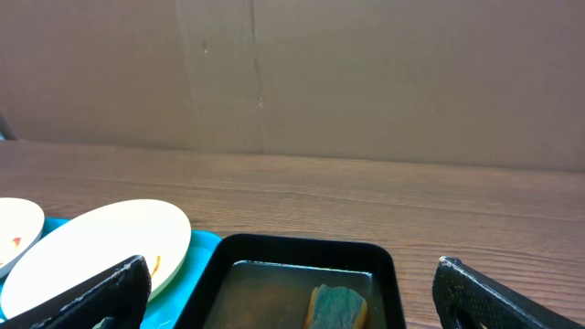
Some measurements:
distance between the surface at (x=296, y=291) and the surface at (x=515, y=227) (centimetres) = 32.4
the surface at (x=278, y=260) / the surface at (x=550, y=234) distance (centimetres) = 36.5
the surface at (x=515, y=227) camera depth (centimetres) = 40.7
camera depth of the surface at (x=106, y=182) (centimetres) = 55.4
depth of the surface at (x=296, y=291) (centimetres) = 30.9
